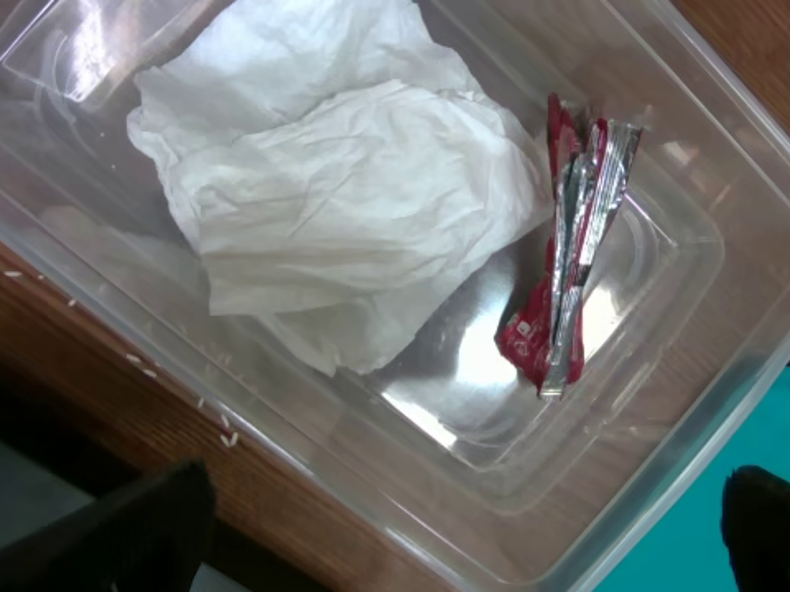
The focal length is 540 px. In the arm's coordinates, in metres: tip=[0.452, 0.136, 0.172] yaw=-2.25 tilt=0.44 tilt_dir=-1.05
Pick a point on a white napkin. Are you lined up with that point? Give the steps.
White napkin: at (325, 134)
Going straight down, the gripper lands at: (410, 348)
Error right in the image ≈ -0.039 m
Error up in the image ≈ 0.096 m
Image right, in the arm's axes = (cos(yaw), sin(yaw)) = (cos(-2.25), sin(-2.25)) = (-0.628, -0.778)
Image up, in the arm's axes = (-sin(yaw), cos(yaw)) = (0.778, -0.628)
Move = error right · image right + error up · image up = -0.039 · (-0.628, -0.778) + 0.096 · (0.778, -0.628) = (0.099, -0.030) m
New position = tip + move = (0.452, 0.136) + (0.099, -0.030) = (0.551, 0.106) m
Length of the move = √(0.099² + (-0.030)²) = 0.103 m
Lined up (within 0.02 m)? 0.103 ≥ 0.02, so no
